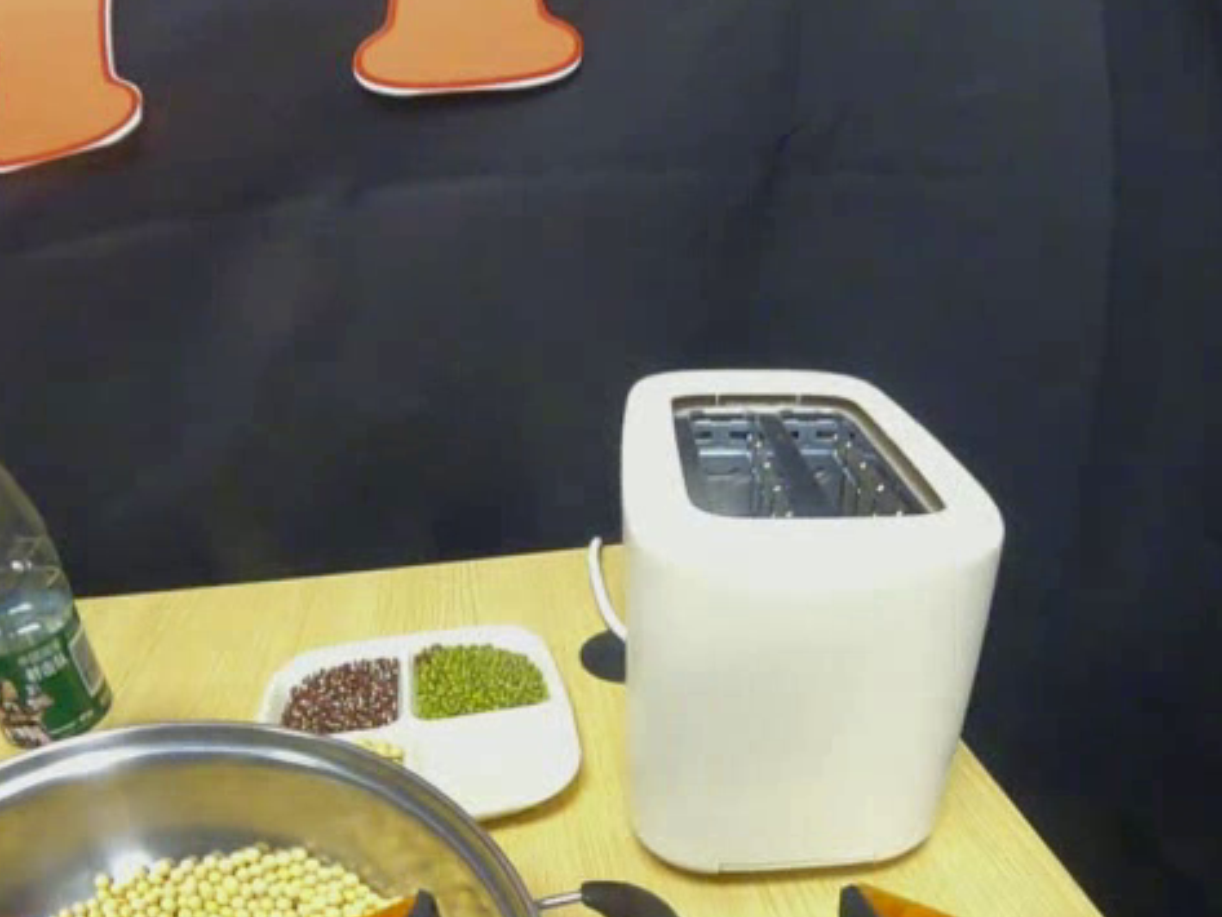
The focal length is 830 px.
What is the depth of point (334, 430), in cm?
56.5
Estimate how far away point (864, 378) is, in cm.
60.1
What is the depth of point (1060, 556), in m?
0.676
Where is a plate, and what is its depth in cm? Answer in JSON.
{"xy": [492, 755], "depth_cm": 33.8}
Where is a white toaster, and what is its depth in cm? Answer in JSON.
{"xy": [815, 530], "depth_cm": 22.7}
